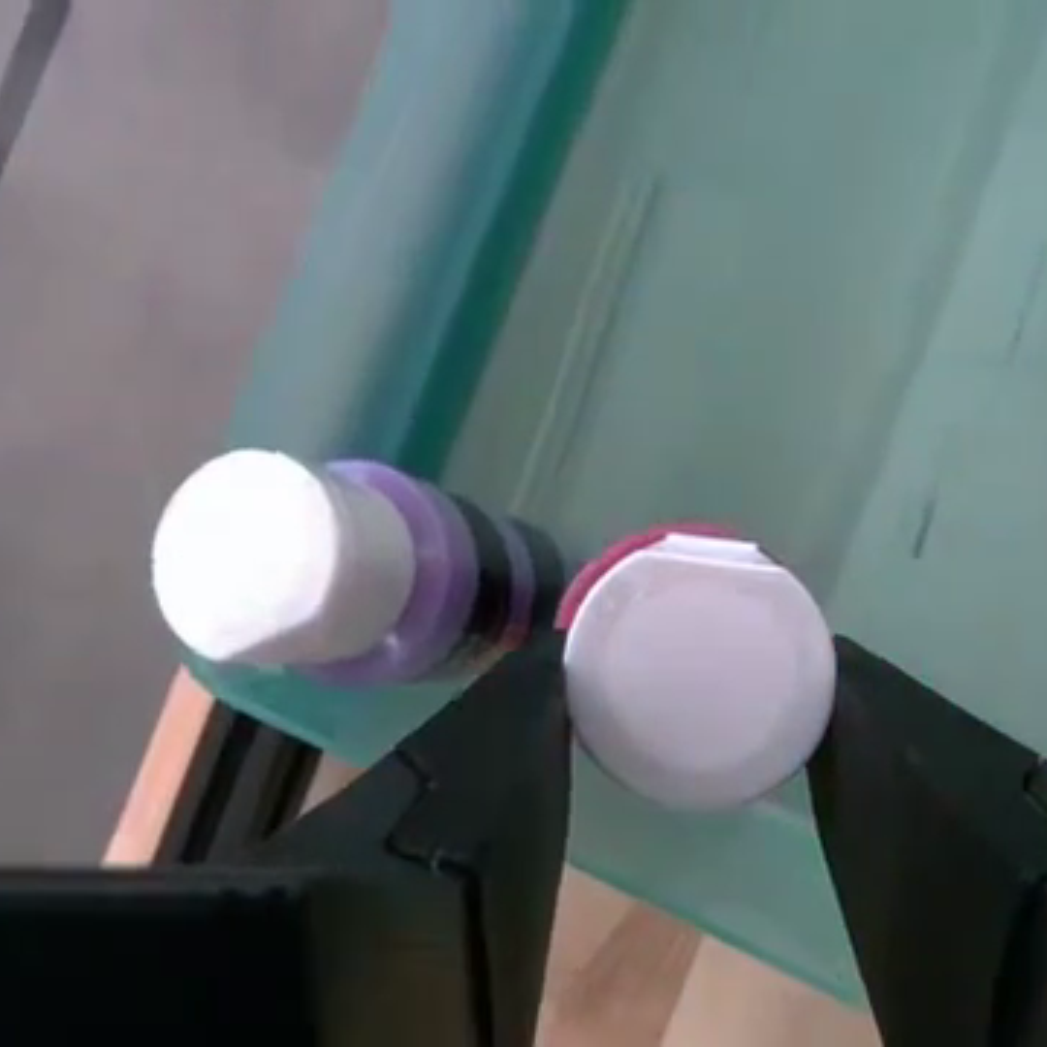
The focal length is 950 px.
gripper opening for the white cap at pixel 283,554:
3 centimetres.
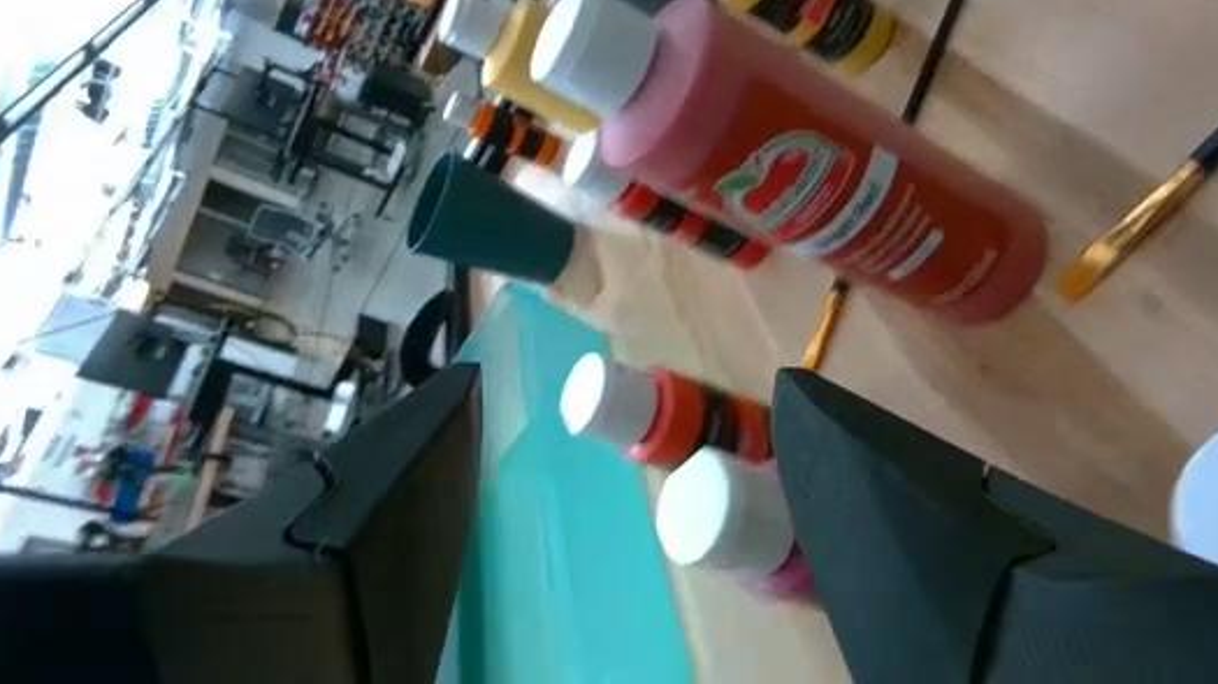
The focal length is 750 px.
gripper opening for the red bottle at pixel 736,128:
4 centimetres.
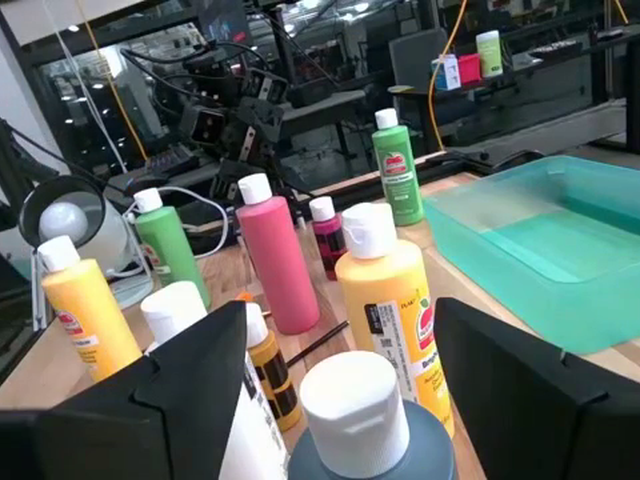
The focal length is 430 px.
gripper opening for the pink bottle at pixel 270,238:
5 centimetres.
